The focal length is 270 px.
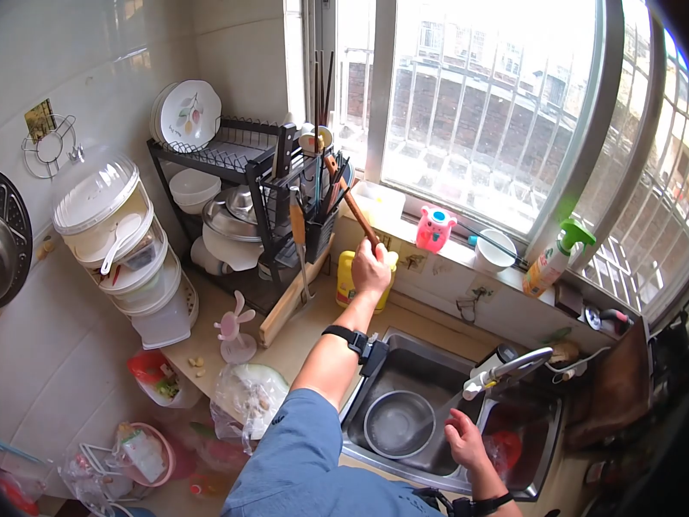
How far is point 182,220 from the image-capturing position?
74.2 centimetres

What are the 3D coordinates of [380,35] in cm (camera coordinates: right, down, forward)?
(9.3, -47.6, 41.8)

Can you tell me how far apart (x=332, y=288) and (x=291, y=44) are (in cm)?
69.9

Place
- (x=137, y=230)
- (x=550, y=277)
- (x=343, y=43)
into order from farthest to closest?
(x=343, y=43) > (x=550, y=277) > (x=137, y=230)

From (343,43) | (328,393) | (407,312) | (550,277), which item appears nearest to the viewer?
(328,393)

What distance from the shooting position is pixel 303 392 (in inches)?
13.08

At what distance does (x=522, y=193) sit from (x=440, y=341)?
73.8 cm

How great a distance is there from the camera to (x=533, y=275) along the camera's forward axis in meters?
0.528

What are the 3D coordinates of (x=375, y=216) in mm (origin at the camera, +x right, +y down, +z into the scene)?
(82, -108, 681)

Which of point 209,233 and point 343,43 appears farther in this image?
point 343,43

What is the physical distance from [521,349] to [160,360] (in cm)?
123.4

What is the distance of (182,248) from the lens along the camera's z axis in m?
0.793

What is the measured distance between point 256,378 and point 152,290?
1.136 feet

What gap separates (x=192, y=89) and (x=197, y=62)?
0.150 metres

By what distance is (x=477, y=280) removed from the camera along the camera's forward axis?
0.629 meters

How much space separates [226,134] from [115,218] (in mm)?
360

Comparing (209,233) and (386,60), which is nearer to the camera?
(386,60)

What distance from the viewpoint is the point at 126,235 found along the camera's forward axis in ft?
1.342

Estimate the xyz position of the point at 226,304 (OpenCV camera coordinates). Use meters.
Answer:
(-0.379, 0.155, 0.793)

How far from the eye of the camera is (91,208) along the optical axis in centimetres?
33.0

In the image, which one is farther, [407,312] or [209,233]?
[407,312]

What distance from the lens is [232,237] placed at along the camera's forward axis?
0.564 m

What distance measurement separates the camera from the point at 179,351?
2.124 ft
